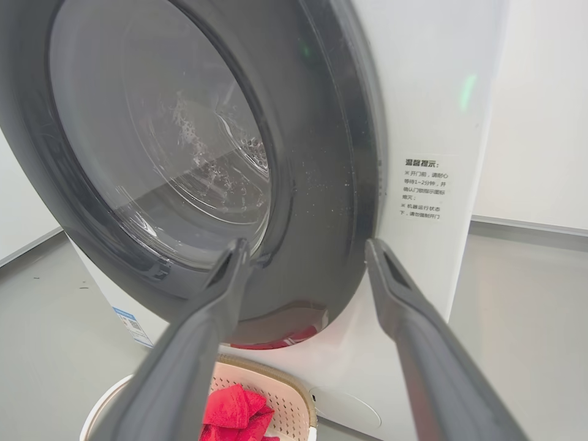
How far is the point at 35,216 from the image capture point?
100.0 cm

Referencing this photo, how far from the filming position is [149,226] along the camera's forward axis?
1.325ft

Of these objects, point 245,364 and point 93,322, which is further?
point 93,322

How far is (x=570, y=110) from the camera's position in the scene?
655 mm

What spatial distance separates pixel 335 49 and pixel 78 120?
1.112 ft

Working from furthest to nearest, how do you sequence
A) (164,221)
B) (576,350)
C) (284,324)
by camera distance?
1. (576,350)
2. (164,221)
3. (284,324)

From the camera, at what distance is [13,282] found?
3.052ft

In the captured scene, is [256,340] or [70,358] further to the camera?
[70,358]

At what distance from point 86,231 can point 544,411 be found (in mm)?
759

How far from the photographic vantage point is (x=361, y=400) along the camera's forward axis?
0.39 m

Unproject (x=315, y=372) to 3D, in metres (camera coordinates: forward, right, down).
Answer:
(0.394, 0.029, 0.208)

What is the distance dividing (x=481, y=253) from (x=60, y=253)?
4.601ft

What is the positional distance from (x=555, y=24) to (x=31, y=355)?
4.457 feet

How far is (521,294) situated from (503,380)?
258mm

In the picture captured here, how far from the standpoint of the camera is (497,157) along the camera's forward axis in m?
0.76

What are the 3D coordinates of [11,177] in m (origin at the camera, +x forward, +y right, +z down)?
(0.931, -0.893, -0.136)

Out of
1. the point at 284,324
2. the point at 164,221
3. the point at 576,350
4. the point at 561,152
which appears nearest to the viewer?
the point at 284,324

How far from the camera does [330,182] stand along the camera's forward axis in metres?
0.22

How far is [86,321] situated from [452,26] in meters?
0.92

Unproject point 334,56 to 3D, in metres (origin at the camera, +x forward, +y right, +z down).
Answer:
(0.180, 0.023, -0.095)

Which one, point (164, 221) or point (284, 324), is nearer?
point (284, 324)

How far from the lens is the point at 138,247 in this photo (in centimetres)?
40.3

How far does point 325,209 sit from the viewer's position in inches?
9.00
